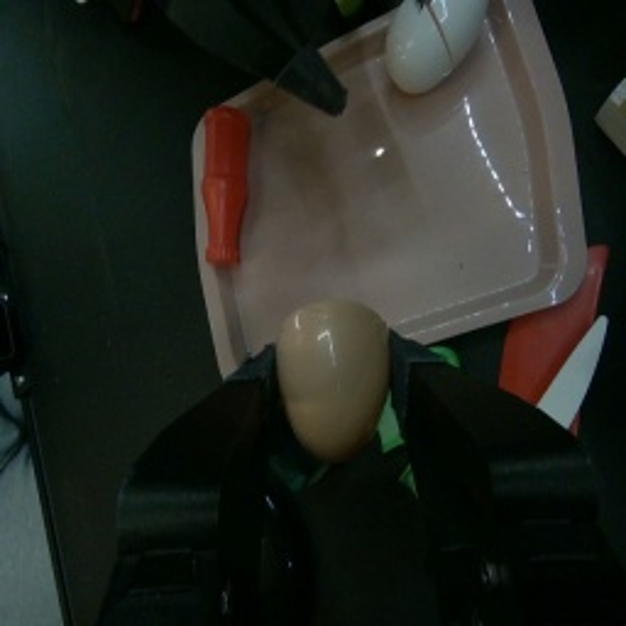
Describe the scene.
A black gripper holds a shiny beige egg-shaped object in front of a pale pink tray on a dark surface. A red handle-shaped object and a white egg-shaped object with a dark split rest on the tray. Red and white pointed pieces lie to the right of it, and the lighting is dim.
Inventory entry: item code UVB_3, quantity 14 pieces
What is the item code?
UVB_3
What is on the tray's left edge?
A red handle-shaped object
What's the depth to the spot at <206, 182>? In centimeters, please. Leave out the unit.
23.8
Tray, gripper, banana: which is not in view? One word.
Banana
